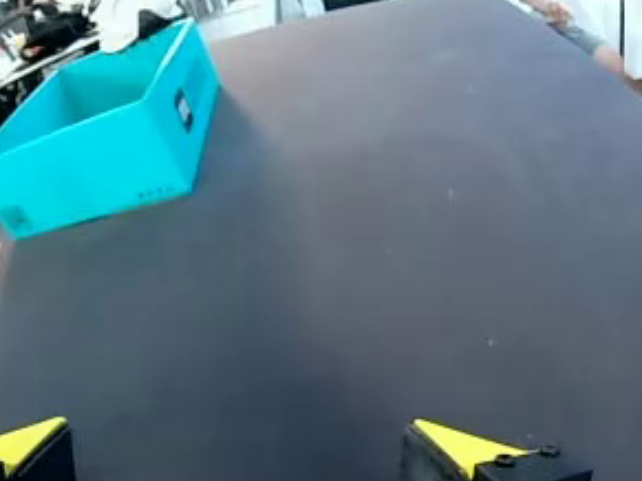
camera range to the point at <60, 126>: 748 millimeters
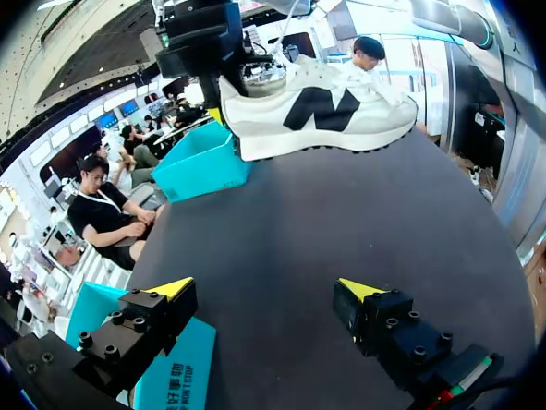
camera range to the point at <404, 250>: 283 millimeters
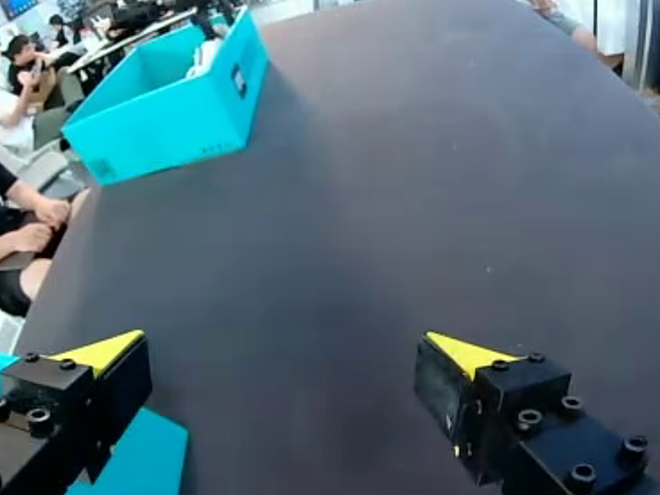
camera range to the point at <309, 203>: 448 millimeters
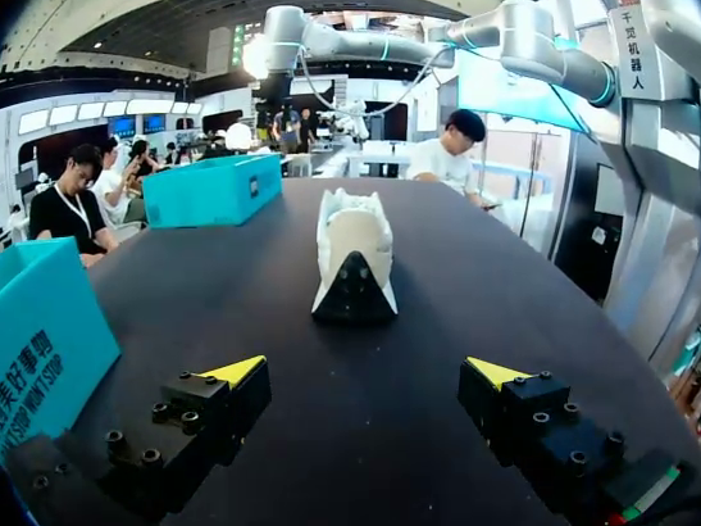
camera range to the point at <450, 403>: 192 millimeters
